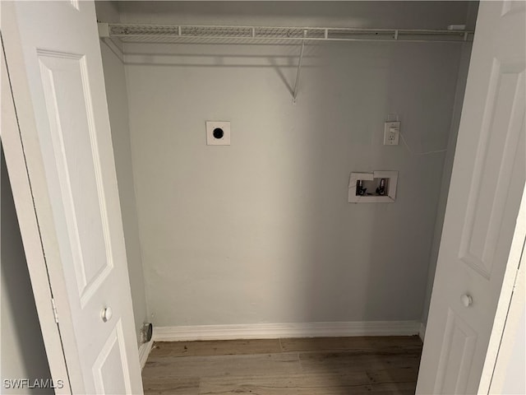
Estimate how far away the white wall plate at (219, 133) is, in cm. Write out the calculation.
Edges: (206, 133), (230, 133)
Actual size ≈ 12.9 cm
Apparent size = 230 − 206 = 24 px
Focal length ≈ 350 px
Depth = focal length × actual size / apparent size = 350 × 12.9 / 24 = 188.1 cm
